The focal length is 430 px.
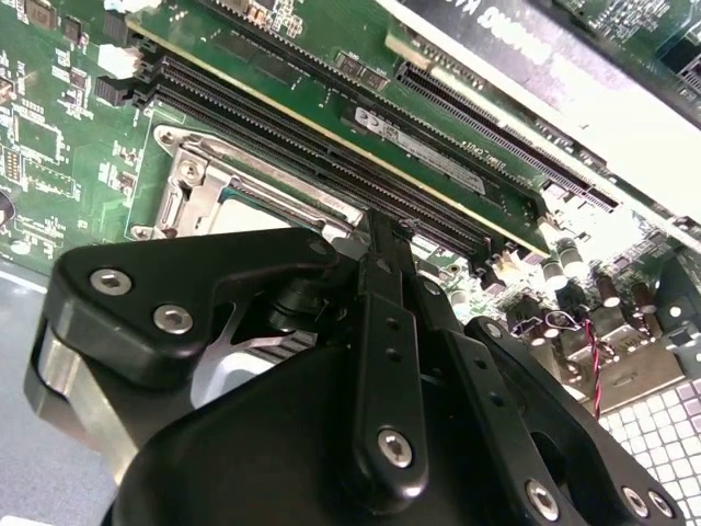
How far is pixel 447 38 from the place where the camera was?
6.1 cm

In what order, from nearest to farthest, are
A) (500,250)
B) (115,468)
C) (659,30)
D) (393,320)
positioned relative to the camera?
(115,468), (393,320), (659,30), (500,250)

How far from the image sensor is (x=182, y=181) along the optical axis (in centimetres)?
16.8

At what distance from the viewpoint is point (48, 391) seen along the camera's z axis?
7.6cm

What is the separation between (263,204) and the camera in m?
0.170

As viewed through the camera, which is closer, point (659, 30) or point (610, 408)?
point (659, 30)

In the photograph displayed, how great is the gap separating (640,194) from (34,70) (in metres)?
0.182

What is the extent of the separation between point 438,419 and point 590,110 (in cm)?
5.9

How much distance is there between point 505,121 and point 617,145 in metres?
0.019

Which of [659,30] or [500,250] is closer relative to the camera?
[659,30]

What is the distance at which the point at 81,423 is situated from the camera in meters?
0.076

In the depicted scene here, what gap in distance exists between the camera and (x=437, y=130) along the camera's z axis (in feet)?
0.478

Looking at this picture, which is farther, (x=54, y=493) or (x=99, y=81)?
(x=54, y=493)

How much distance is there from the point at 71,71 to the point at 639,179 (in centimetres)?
16.7

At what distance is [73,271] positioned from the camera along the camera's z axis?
0.069m

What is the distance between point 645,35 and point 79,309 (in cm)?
15.1

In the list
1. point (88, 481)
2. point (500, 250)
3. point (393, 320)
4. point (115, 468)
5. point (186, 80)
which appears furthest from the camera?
point (88, 481)

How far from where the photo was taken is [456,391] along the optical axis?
0.283 ft

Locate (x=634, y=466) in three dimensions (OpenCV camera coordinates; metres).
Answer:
(0.057, 0.041, 0.086)

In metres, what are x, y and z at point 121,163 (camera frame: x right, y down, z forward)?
(-0.090, -0.038, 0.169)

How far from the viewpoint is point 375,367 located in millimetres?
77

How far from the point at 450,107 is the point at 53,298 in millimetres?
111

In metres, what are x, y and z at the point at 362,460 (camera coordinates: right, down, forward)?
(0.002, 0.028, 0.059)
